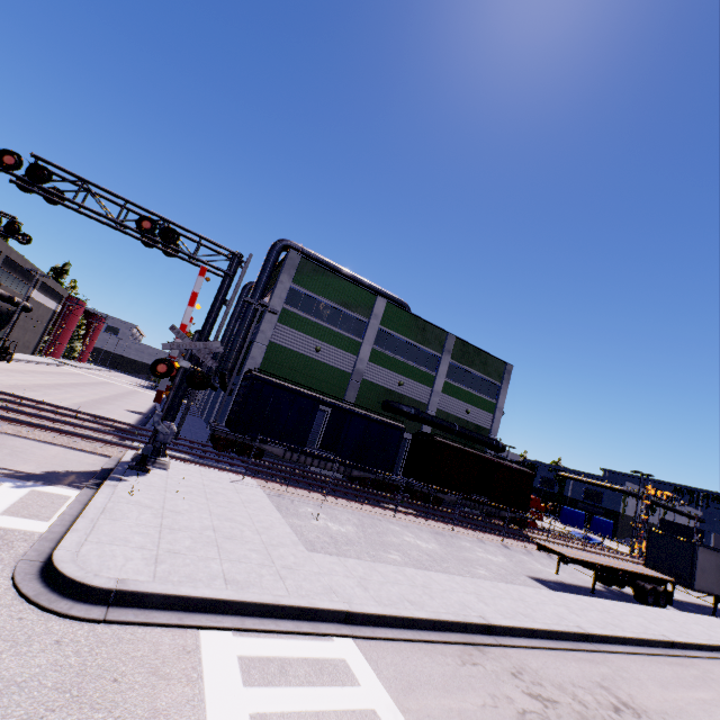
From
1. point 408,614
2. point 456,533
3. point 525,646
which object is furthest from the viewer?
point 456,533

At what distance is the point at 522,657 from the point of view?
8250 millimetres

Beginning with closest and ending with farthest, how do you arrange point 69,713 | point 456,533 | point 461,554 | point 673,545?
1. point 69,713
2. point 461,554
3. point 456,533
4. point 673,545

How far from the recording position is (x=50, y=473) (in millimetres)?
10203

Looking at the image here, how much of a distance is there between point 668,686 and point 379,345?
24.2 metres

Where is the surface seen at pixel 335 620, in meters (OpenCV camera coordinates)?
(-0.48, 5.13, 7.09)

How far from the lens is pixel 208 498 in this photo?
1162 centimetres

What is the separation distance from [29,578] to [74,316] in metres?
83.7

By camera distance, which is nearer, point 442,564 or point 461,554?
point 442,564

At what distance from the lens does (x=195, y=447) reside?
19531mm

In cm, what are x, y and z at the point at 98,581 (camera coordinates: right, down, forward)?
(-405, 342, 557)

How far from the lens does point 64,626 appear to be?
4.87 meters

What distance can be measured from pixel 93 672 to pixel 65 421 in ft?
48.6

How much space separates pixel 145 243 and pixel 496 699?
56.6ft

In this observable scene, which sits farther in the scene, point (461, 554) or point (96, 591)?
point (461, 554)

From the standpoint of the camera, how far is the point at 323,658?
594cm

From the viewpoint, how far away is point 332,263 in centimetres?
2962

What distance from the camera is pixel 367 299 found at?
98.7 feet

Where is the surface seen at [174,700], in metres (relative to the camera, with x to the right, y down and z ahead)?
(-2.20, 4.05, 4.29)

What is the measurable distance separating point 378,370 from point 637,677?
75.2 feet

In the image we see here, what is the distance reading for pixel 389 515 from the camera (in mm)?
19031

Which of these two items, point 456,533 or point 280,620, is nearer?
point 280,620

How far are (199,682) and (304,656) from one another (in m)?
1.78
